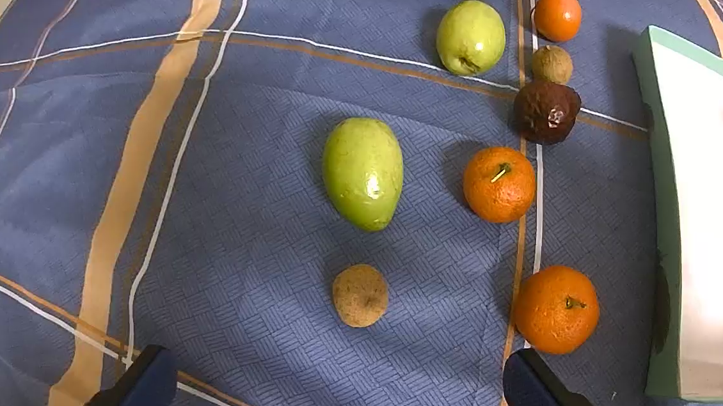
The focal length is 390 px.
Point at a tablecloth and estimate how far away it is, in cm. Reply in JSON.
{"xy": [201, 141], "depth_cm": 21.4}
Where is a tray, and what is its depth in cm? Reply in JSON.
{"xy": [657, 231], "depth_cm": 16.3}
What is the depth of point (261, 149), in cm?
20.7
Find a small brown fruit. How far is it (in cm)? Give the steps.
Location: (359, 296)
Opposite edges: (347, 267), (373, 323)
Apparent size = sqrt((373 - 347)^2 + (323 - 267)^2) = 62 px
Actual size: about 2.6 cm
Depth = focal length * actual size / apparent size = 390 * 2.6 / 62 = 16.4 cm
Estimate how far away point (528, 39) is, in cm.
20.9
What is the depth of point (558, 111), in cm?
16.5
